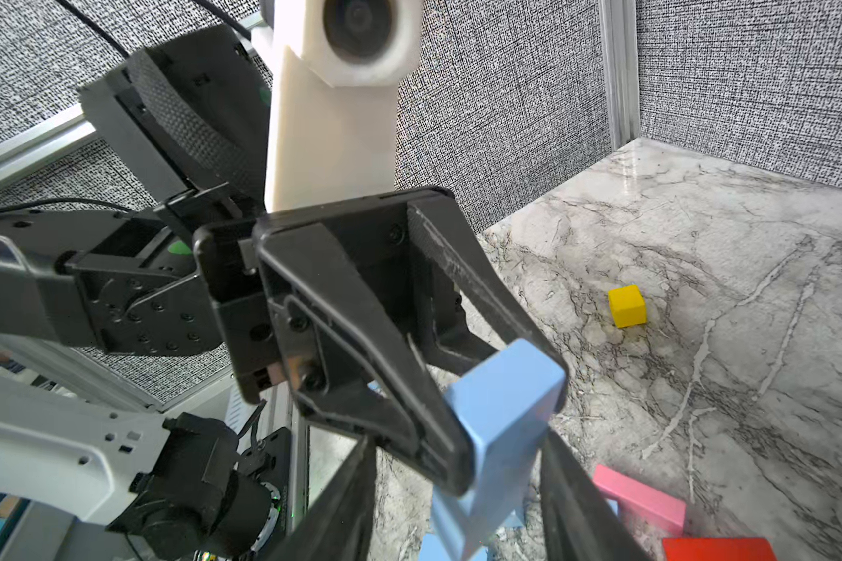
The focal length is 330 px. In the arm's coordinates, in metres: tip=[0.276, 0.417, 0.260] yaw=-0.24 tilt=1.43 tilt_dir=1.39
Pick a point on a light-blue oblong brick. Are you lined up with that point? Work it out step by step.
Light-blue oblong brick: at (509, 408)
Spot straight below the gripper: (460, 454)
Gap right in the picture ≈ 0.020 m
Gap up in the picture ≈ 0.000 m
Picture right, in the arm's axes = (cos(yaw), sin(yaw)) = (cos(-0.24), sin(-0.24)) = (0.971, -0.238)
Picture up, in the arm's axes = (-sin(yaw), cos(yaw)) = (0.238, 0.971)
Move = gap right × picture right + gap up × picture up = 0.020 × (0.971, -0.238) + 0.000 × (0.238, 0.971) = (0.019, -0.005) m
Target = tip + move = (0.276, 0.417) + (0.019, -0.005) = (0.295, 0.412) m
Length of the move = √(0.019² + (-0.005)²) = 0.01965 m
Lined up (within 0.02 m)? 0.01965 < 0.02, so yes
